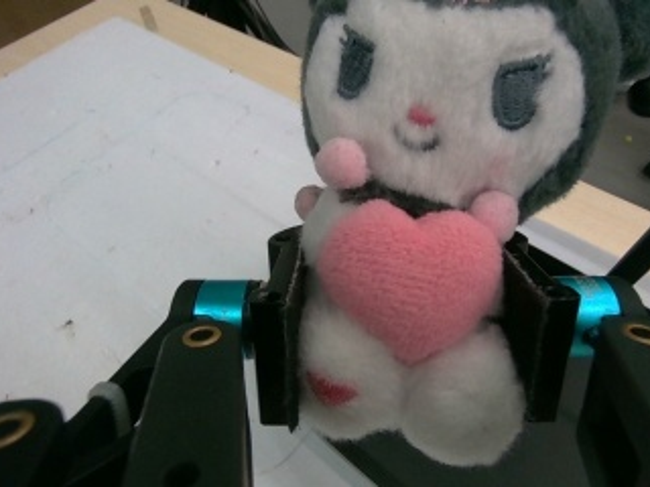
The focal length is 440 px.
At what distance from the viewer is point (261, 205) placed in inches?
12.86

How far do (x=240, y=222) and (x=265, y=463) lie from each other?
161mm

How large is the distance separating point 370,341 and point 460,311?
0.016 metres

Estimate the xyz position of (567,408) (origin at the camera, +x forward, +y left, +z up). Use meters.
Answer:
(0.227, -0.129, -0.088)

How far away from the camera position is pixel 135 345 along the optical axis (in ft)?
0.899

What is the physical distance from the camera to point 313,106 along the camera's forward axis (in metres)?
0.083

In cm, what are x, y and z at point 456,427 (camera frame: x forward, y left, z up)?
(7.4, -2.2, -3.1)

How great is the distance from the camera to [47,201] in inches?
13.79

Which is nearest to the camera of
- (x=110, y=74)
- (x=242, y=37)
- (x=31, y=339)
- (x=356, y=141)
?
(x=356, y=141)

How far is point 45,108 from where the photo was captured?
0.419 m

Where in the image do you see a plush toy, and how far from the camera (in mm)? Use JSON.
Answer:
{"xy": [425, 234], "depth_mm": 75}

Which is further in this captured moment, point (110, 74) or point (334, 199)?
point (110, 74)

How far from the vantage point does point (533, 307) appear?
7.4 cm

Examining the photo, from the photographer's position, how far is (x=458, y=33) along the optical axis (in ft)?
0.222

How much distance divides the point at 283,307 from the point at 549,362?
46 millimetres

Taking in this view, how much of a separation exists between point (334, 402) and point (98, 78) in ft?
1.517

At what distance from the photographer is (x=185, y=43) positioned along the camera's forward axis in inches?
18.99
